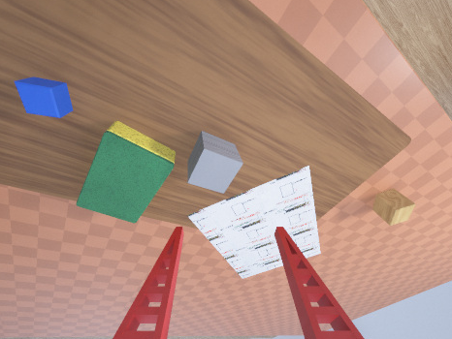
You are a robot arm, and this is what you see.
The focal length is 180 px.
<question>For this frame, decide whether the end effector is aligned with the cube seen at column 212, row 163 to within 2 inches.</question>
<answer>yes</answer>
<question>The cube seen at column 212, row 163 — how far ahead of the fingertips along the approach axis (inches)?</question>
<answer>3.1</answer>
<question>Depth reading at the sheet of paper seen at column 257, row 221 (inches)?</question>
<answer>13.3</answer>
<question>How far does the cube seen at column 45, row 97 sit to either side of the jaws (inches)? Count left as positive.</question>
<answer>6.2</answer>
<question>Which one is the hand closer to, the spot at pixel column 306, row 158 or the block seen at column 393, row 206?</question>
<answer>spot at pixel column 306, row 158</answer>
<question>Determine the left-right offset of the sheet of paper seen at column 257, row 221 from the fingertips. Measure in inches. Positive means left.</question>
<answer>-2.7</answer>
